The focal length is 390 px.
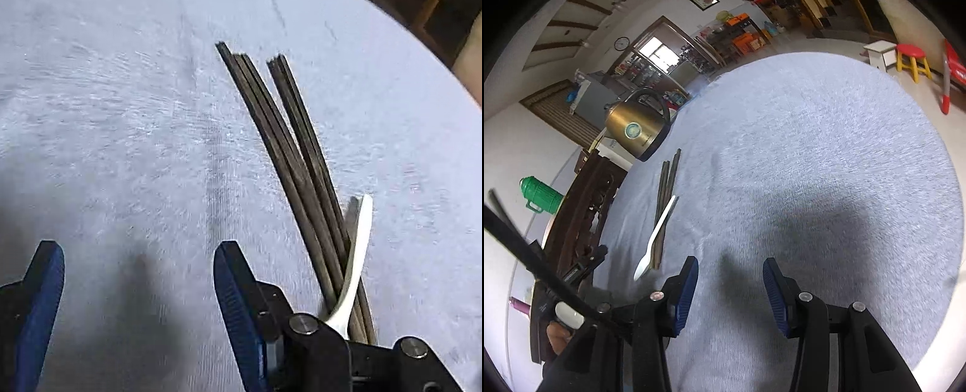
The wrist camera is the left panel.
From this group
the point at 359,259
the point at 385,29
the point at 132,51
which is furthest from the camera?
the point at 385,29

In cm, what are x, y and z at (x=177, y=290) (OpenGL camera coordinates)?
(-3.5, -5.5, -22.1)

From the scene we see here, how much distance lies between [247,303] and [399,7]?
8.872 ft

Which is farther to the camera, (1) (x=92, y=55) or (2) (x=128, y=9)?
(2) (x=128, y=9)

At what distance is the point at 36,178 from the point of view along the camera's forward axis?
0.721 feet

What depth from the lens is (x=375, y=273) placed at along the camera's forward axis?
28.9 centimetres

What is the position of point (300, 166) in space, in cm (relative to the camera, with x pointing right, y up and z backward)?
(4.8, 2.3, -31.1)

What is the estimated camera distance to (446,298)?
0.31 metres

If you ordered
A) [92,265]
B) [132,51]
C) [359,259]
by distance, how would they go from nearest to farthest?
[92,265] < [359,259] < [132,51]

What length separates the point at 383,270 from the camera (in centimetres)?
29.5

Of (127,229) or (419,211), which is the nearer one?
(127,229)

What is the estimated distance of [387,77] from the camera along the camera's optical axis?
0.50 meters

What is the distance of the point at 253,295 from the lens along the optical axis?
0.10 metres

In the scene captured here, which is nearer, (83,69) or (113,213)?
(113,213)

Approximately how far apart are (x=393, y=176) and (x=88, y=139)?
11.24 inches

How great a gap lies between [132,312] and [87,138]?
126 mm

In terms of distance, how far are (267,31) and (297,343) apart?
420 millimetres

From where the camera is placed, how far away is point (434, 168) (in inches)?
16.44

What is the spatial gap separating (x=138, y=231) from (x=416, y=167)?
0.31 m

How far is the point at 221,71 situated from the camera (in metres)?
0.35

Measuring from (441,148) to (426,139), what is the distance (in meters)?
0.03

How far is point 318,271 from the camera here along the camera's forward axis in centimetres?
26.4

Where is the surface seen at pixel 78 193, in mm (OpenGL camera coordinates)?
(-101, 0, -228)
